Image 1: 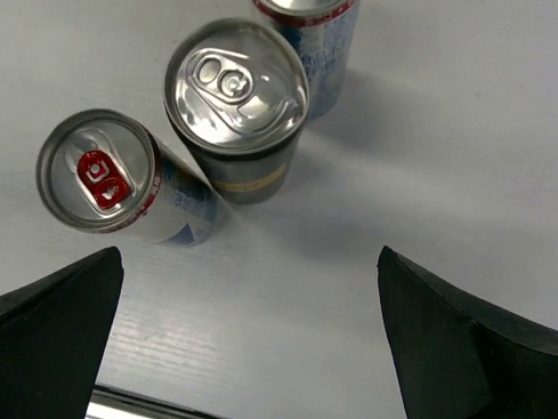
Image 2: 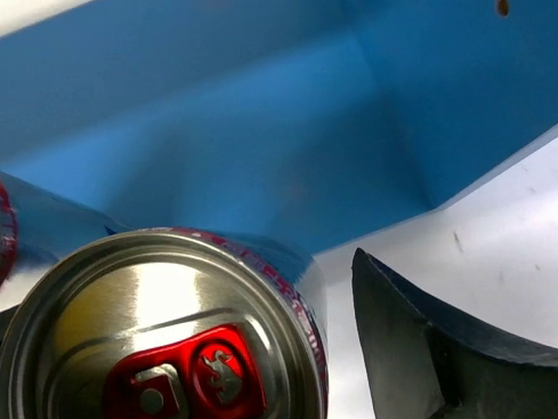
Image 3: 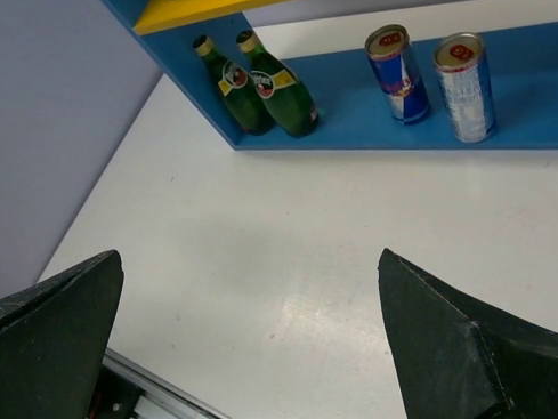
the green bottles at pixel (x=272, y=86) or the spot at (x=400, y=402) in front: spot at (x=400, y=402)
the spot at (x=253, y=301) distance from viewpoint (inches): 24
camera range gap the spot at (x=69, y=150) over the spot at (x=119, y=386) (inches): 11
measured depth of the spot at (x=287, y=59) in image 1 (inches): 7
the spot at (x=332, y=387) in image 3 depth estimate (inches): 20
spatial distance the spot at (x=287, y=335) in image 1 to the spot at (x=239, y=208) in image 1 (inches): 4
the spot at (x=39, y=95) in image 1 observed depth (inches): 13
